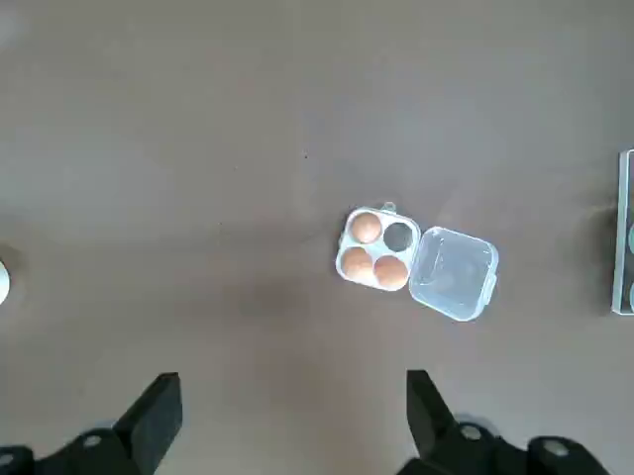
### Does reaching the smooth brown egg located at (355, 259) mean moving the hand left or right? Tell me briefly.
Right, as far as I can tell.

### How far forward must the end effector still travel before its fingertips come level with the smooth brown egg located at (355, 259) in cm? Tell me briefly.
36.2 cm along the approach axis.

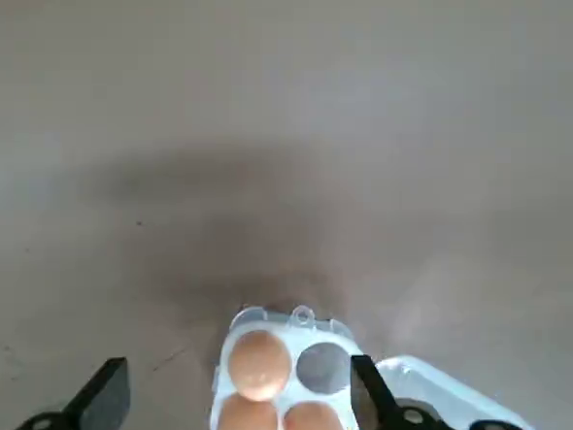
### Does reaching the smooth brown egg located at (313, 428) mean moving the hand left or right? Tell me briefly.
Right, as far as I can tell.

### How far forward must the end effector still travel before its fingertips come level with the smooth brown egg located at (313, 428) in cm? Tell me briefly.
9.0 cm along the approach axis.

